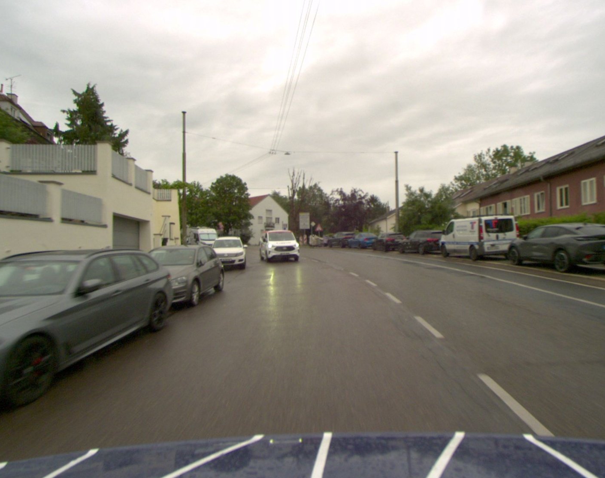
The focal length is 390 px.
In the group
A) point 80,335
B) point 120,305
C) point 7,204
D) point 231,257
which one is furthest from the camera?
point 231,257

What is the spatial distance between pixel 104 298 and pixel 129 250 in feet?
38.8

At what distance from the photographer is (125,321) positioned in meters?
5.98

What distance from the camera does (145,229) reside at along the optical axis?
17.7 meters

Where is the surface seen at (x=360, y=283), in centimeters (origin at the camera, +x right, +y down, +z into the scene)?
(189, 141, 1221)

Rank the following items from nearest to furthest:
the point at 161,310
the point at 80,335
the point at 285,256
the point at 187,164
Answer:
the point at 80,335 → the point at 161,310 → the point at 285,256 → the point at 187,164

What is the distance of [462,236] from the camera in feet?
58.4

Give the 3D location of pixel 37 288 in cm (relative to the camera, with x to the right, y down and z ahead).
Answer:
(-391, 75, 612)

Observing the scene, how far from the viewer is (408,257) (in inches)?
847

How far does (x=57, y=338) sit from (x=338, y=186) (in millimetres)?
68613

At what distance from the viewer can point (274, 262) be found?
2459cm

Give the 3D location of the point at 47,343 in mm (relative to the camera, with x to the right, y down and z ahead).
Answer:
(-2666, 1101, 4331)

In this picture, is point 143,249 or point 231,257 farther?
point 231,257

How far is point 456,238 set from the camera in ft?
60.9

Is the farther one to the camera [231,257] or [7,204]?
[231,257]

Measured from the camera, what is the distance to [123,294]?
19.7 ft

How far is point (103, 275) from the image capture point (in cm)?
578

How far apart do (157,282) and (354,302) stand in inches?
168

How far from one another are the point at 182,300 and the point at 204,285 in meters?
1.32

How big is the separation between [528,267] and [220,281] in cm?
1036

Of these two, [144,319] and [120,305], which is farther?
[144,319]

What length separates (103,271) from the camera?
19.2 ft

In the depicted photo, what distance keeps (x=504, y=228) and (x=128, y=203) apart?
1544 centimetres
